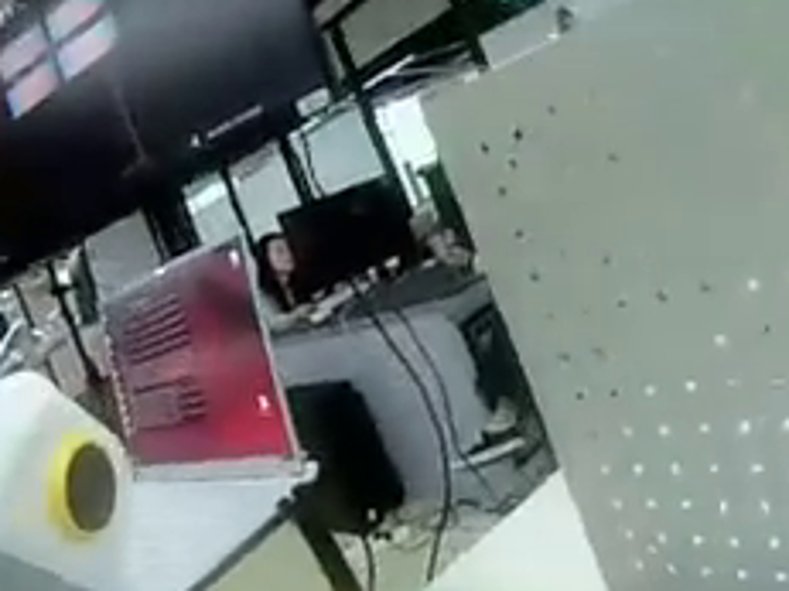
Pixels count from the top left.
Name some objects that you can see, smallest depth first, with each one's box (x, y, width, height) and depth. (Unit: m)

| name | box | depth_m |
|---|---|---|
| black office chair | [287, 383, 119, 153] | 2.662 |
| black computer monitor | [280, 178, 140, 119] | 3.176 |

